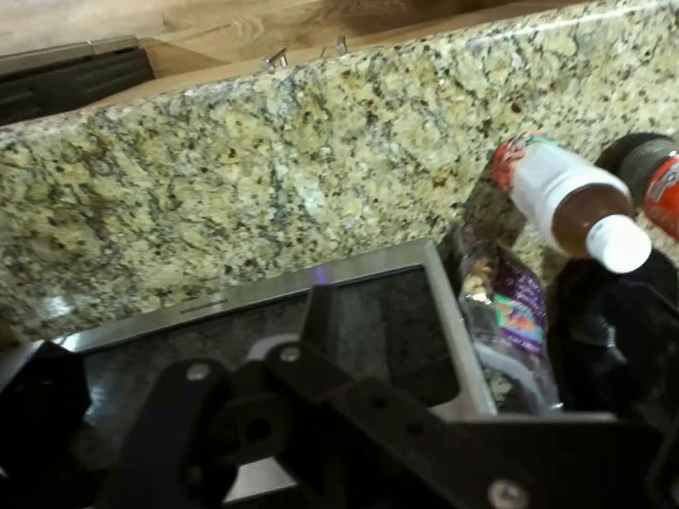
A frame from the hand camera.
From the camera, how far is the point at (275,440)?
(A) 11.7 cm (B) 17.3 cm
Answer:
A
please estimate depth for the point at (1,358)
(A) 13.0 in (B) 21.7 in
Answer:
B
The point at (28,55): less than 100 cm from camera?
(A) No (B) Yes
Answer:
B
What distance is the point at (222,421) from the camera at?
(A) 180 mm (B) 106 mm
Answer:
B
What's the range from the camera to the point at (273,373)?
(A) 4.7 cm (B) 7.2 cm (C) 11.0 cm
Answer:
C
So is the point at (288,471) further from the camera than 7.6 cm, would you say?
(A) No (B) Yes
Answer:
B
